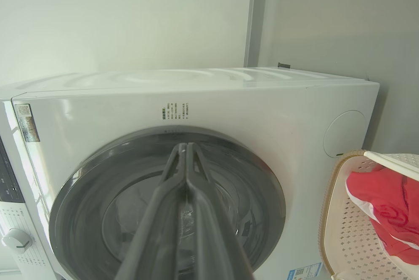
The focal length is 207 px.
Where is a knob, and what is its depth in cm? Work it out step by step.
Position in the image: (16, 241)
Edges: (8, 232), (28, 248)
Apparent span = sqrt((28 - 8)**2 + (248 - 232)**2) = 26 px
True span ~ 6.1 cm
Depth = focal length * true span / apparent span = 207 * 6.1 / 26 = 48.6 cm
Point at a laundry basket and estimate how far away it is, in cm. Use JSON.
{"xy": [332, 229], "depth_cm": 46.1}
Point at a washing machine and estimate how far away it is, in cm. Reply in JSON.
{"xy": [196, 99], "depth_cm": 38.9}
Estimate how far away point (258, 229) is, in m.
0.49
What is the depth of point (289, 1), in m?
0.76
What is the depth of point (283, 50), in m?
0.83
